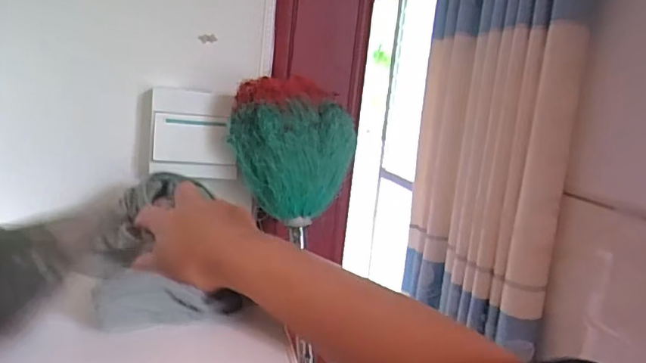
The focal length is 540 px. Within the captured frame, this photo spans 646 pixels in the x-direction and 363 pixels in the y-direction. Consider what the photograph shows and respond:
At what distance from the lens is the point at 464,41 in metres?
1.761

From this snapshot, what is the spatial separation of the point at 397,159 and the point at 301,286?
2547 millimetres

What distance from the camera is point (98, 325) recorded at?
32.6 centimetres

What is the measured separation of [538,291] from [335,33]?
116.8 centimetres

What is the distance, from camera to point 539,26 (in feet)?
4.631

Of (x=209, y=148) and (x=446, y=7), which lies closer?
(x=209, y=148)

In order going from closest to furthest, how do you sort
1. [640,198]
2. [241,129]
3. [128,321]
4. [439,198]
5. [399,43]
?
[128,321] < [241,129] < [640,198] < [439,198] < [399,43]

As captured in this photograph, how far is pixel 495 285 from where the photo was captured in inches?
59.84

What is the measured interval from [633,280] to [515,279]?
0.368 meters

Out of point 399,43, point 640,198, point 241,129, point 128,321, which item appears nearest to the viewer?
point 128,321

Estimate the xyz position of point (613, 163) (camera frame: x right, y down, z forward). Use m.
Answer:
(0.782, -0.048, 1.450)

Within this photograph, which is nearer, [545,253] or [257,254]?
[257,254]

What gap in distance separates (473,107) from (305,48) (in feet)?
3.900

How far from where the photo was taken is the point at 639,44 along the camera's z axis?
131.6 centimetres

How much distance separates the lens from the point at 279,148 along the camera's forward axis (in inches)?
18.91

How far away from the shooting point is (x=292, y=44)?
0.575 meters

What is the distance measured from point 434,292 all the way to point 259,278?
5.286 ft

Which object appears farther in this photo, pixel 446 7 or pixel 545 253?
pixel 446 7

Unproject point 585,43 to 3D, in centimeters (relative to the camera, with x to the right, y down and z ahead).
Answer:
(65.6, -34.5, 134.5)

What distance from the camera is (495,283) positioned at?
1522 mm

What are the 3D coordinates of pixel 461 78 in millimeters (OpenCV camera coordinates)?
(450, -335, 1744)

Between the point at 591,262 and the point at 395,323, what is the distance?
166.8 centimetres

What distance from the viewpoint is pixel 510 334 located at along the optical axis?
1.472 m
